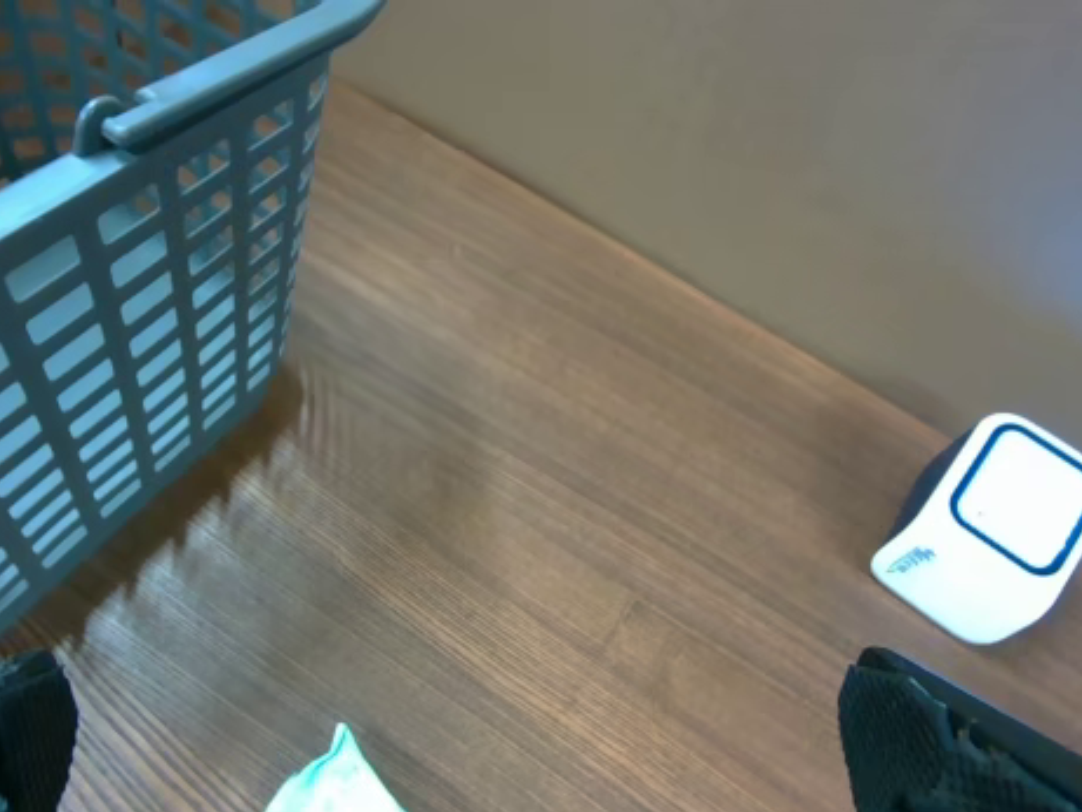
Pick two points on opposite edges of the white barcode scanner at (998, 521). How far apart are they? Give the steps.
Real size ≈ 14.2 cm
Opposite edges: (932, 621), (1054, 437)
Size in the image = √((1054 − 932)² + (621 − 437)²) = 221 px
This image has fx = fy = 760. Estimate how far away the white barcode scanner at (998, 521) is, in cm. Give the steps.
Distance = focal length × real size ÷ size in the image = 760 × 14.2 ÷ 221 = 48.8 cm
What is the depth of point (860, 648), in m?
0.48
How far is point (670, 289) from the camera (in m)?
0.64
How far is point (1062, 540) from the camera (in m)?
0.47
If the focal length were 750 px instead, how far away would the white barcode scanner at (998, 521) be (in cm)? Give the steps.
Distance = focal length × real size ÷ size in the image = 750 × 14.2 ÷ 221 = 48.2 cm
